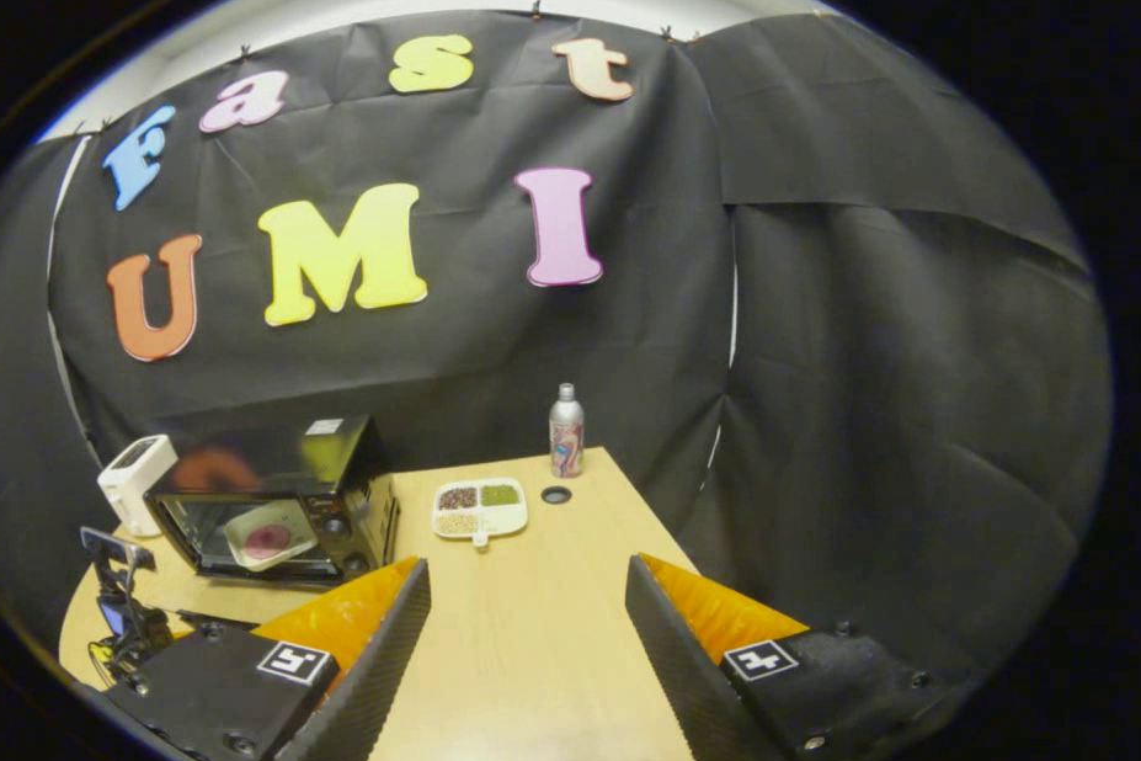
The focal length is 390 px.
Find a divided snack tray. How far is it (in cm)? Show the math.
Position in the image: (476, 505)
Opposite edges: (431, 516), (526, 509)
Size in the image = √((526 − 431)² + (516 − 509)²) = 95 px
Physical size ≈ 15.5 cm
Distance = focal length × physical size ÷ size in the image = 390 × 15.5 ÷ 95 = 63.6 cm
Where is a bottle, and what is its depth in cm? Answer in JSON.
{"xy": [564, 410], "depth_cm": 68.0}
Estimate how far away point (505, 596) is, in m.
0.46
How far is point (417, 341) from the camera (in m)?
0.78
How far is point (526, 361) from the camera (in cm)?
83.2
